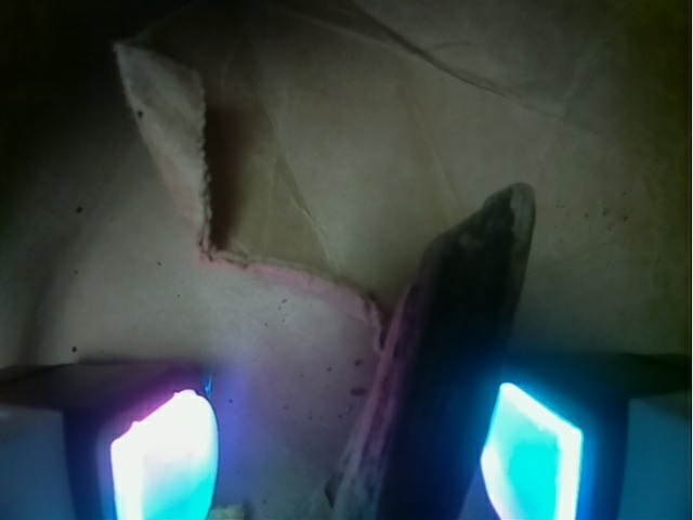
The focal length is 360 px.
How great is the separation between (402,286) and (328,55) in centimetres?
4.7

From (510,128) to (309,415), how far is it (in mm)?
65

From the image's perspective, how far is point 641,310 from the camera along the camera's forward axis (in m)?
0.062

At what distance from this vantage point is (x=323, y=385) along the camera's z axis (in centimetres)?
6.1

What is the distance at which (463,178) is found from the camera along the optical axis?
6.6 centimetres

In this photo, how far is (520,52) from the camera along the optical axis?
66 millimetres

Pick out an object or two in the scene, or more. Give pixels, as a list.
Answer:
- wood chip (456, 356)

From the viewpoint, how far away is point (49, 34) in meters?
0.063

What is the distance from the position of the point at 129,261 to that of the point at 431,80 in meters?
0.067

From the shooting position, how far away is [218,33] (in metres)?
0.068

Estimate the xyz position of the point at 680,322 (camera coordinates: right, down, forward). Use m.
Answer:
(0.068, 0.011, 0.062)

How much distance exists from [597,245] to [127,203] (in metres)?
0.089

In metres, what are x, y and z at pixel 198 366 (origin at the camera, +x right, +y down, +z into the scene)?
(-0.023, 0.018, 0.062)

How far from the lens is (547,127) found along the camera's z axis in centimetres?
6.7

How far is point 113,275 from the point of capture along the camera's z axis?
6.5 centimetres
